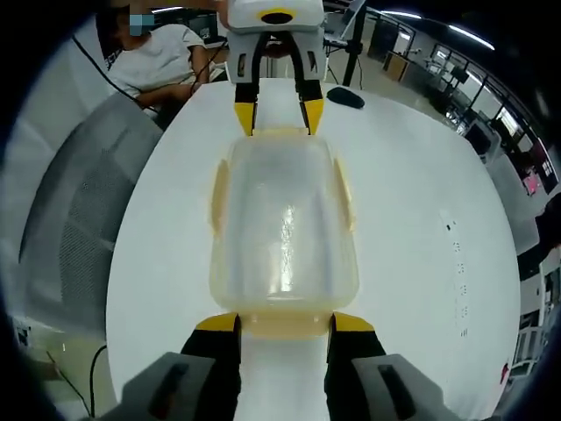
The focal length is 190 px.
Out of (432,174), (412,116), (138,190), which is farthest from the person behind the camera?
(412,116)

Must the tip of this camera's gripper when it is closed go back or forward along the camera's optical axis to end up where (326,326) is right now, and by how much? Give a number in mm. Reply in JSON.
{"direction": "back", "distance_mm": 24}

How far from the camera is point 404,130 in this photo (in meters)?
0.370

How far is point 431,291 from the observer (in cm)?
20.1

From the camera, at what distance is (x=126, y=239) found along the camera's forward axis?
0.213 m

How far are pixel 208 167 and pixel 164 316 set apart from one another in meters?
0.229

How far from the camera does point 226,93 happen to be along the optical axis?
392 millimetres

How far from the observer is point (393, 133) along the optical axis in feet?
1.155

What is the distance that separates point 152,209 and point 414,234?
41.6cm

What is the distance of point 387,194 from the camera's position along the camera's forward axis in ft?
0.880

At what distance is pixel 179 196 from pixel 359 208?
27.1cm

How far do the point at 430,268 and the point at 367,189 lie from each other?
0.169 m

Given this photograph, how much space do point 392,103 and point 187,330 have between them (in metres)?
0.772

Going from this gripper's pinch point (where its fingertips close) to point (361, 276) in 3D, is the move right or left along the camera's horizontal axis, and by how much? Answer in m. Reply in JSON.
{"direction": "right", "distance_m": 0.089}

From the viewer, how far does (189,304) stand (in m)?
0.186

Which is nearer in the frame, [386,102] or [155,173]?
[155,173]

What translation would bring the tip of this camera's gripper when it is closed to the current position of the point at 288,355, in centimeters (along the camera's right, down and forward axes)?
(-0.3, 9.0, 4.2)

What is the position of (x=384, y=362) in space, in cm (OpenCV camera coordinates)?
(4.0, 5.3, 4.9)

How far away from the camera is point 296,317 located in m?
0.111

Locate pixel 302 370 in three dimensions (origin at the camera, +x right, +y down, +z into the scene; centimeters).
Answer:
(2.4, 16.5, 16.1)

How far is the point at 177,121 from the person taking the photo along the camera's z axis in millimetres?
335

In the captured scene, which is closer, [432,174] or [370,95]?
[432,174]

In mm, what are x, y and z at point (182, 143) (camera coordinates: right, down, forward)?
(-194, -161, 299)

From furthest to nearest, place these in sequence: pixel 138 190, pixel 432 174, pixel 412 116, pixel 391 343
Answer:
pixel 412 116
pixel 432 174
pixel 138 190
pixel 391 343

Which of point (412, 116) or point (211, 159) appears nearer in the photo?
point (211, 159)

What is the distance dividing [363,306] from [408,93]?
4.469 meters

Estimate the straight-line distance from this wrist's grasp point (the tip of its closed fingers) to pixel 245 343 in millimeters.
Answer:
103
